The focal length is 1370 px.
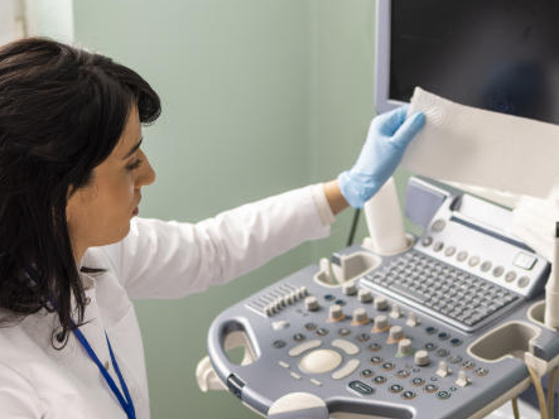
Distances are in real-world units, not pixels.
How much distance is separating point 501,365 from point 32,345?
2.00 feet

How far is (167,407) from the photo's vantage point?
9.04 feet

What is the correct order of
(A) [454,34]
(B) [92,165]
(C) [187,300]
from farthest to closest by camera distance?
(C) [187,300] > (A) [454,34] > (B) [92,165]

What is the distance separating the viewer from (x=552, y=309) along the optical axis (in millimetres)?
1830

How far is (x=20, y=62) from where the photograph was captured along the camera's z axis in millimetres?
1566

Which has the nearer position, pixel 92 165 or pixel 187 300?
pixel 92 165

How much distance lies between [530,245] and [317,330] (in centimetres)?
32

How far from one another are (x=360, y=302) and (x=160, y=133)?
0.72 m

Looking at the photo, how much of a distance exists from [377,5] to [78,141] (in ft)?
2.17

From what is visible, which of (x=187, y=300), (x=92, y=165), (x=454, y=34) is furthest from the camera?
(x=187, y=300)

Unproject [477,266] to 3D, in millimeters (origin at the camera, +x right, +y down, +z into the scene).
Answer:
(289, 84, 1996)

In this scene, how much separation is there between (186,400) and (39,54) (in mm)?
1336

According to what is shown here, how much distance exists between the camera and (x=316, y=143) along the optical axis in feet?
9.26

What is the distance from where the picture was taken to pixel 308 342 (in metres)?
1.90

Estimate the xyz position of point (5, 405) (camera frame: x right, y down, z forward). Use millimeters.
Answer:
(-301, 216, 1514)

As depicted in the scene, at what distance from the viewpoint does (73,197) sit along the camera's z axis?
5.20ft

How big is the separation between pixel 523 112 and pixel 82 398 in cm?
73

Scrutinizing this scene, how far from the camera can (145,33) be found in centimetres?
251

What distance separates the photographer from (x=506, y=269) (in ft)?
6.41

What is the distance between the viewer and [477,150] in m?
1.86

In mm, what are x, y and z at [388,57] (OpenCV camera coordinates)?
(160, -223, 2046)
